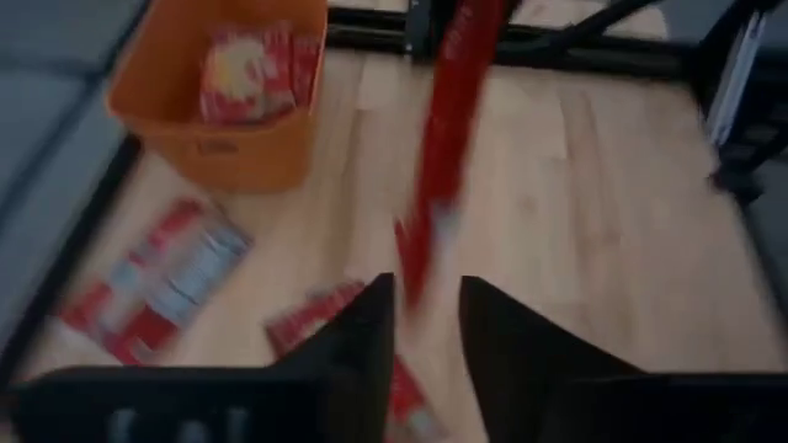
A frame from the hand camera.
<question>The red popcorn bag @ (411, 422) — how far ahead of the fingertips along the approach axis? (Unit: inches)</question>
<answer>Approximately 6.6 in.</answer>
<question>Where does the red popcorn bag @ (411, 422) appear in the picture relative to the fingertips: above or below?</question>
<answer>Below.</answer>
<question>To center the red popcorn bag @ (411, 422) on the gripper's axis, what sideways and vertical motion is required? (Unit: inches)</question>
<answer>Right by 0.1 in and down by 8.8 in.</answer>
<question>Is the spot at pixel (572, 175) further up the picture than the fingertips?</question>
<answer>Yes.</answer>
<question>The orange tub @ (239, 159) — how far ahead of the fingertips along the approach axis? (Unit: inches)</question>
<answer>Approximately 11.5 in.</answer>
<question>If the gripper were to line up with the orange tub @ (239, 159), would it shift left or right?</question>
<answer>Left.</answer>
